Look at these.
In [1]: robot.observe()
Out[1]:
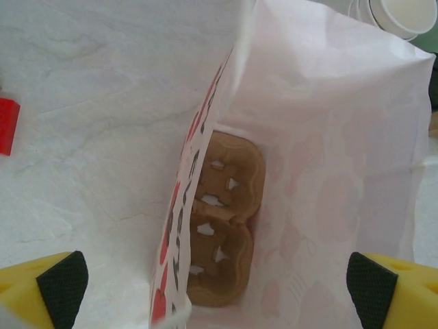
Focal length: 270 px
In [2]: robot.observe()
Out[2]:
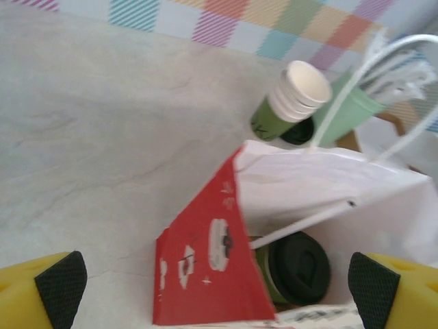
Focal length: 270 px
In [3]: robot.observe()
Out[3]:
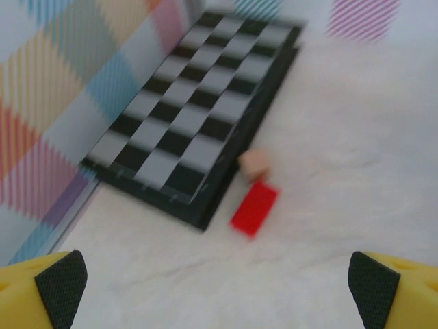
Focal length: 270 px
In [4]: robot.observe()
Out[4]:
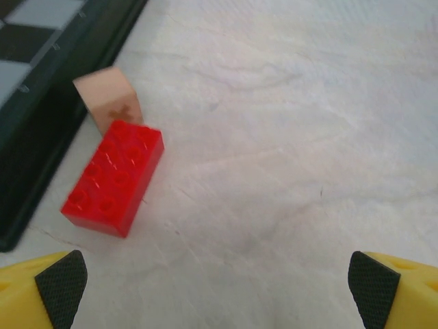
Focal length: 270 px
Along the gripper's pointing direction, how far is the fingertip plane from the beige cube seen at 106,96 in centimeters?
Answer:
approx. 9.6 centimeters
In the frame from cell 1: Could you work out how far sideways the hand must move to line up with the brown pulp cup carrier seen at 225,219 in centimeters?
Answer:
1.3 centimeters to the right
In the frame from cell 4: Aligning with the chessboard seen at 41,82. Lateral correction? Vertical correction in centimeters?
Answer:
10.0 centimeters to the left, 4.8 centimeters up
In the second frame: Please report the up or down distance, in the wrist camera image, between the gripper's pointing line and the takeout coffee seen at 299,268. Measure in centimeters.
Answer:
17.2 centimeters down
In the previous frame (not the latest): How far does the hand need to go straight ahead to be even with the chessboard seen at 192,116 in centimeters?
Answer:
approx. 28.3 centimeters
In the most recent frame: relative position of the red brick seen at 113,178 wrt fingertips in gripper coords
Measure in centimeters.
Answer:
5.5 centimeters to the left, 0.3 centimeters up, 5.8 centimeters forward
